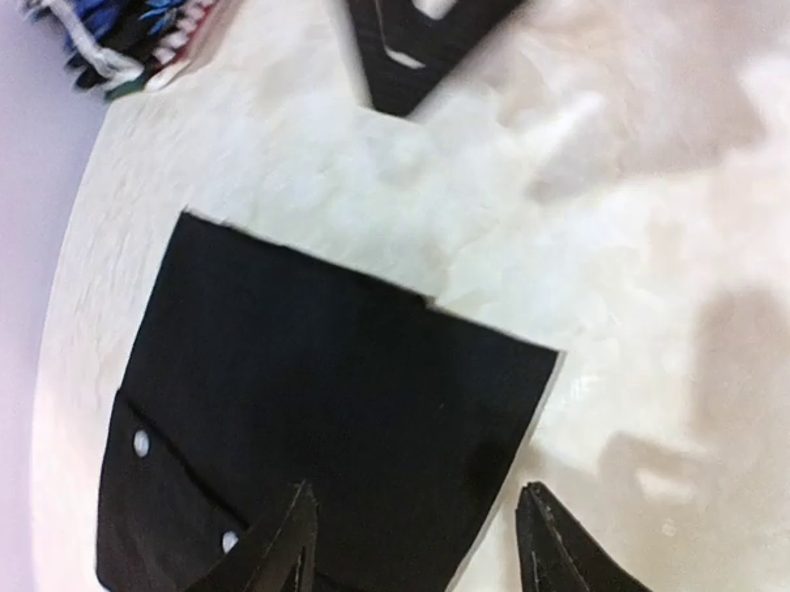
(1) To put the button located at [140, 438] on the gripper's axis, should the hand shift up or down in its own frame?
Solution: down
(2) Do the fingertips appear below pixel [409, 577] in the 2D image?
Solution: No
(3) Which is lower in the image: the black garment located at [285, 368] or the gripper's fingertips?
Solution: The gripper's fingertips
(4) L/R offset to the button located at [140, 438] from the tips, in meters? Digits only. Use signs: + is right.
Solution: -0.157
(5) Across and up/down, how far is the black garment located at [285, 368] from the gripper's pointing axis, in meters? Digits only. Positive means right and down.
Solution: (-0.057, 0.027)
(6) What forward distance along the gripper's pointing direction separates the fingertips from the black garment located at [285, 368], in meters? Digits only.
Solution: 0.088
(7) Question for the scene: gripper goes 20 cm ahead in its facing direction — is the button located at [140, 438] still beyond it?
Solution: No
